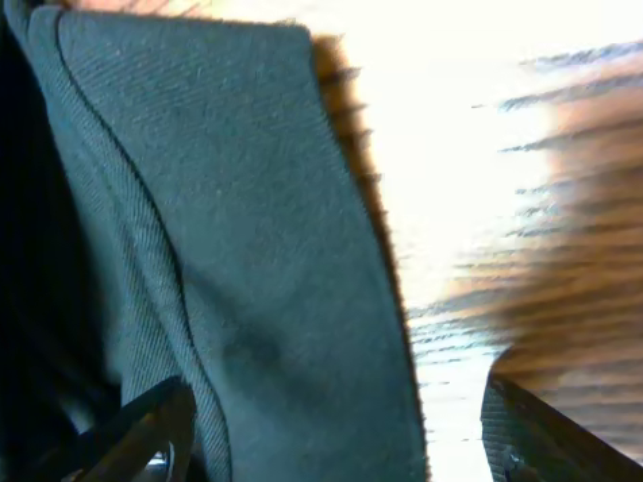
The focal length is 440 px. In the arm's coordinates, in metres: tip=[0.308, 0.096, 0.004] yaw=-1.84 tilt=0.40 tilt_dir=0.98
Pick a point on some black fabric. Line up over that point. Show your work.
Black fabric: pixel (145, 249)
Spot straight below the gripper: (354, 373)
Error right in the image ~ -0.051 m
Error up in the image ~ 0.027 m
Image right, in the arm's axes = (cos(yaw), sin(yaw)) = (cos(-1.84), sin(-1.84)) = (-0.266, -0.964)
Image up, in the arm's axes = (-sin(yaw), cos(yaw)) = (0.964, -0.266)
Move = error right * image right + error up * image up = -0.051 * (-0.266, -0.964) + 0.027 * (0.964, -0.266) = (0.040, 0.042) m
Goal = tip + move = (0.308, 0.096) + (0.040, 0.042) = (0.348, 0.138) m
Length of the move = sqrt(0.040**2 + 0.042**2) = 0.058 m
Lined up already (within 0.02 m)? 0.058 >= 0.02, so no
